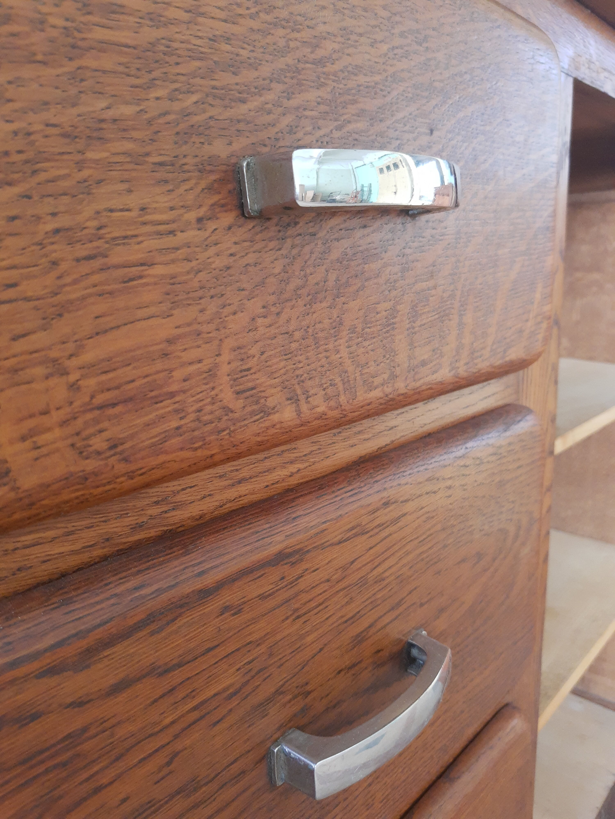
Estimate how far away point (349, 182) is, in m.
0.20
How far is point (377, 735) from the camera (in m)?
0.24
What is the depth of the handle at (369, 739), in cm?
25.0
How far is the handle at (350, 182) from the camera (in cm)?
20.6
